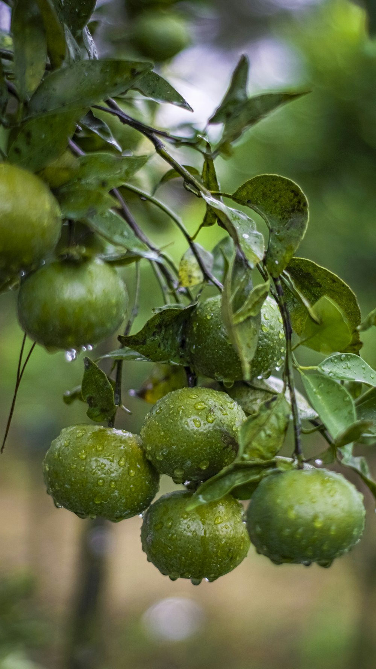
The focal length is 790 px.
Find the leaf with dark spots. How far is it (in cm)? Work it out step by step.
Position in the image: (277, 215)
Endpoints: (266, 174), (286, 265)
Size in the image = sqrt((286 - 266)^2 + (265 - 174)^2) = 93 px
Physical size: about 5.2 cm
Distance from the camera = focal length * physical size / size in the image = 790 * 5.2 / 93 = 44.2 cm
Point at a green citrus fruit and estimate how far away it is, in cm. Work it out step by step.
Position in the image: (306, 515)
Endpoints: (247, 520), (364, 512)
Size in the image = sqrt((364 - 247)^2 + (520 - 512)^2) = 117 px
Physical size: about 5.9 cm
Distance from the camera = focal length * physical size / size in the image = 790 * 5.9 / 117 = 39.8 cm
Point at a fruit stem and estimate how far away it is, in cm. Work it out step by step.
Position in the image: (290, 369)
Endpoints: (278, 276), (300, 466)
Size in the image = sqrt((300 - 278)^2 + (466 - 276)^2) = 191 px
Physical size: about 10.0 cm
Distance from the camera = focal length * physical size / size in the image = 790 * 10.0 / 191 = 41.4 cm
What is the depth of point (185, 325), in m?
0.498
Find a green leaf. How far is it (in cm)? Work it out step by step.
Position in the image: (232, 305)
Endpoints: (234, 256), (247, 379)
Size in the image = sqrt((247 - 234)^2 + (379 - 256)^2) = 124 px
Physical size: about 6.1 cm
Distance from the camera = focal length * physical size / size in the image = 790 * 6.1 / 124 = 38.9 cm
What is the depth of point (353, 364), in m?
0.449
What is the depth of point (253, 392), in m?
0.513
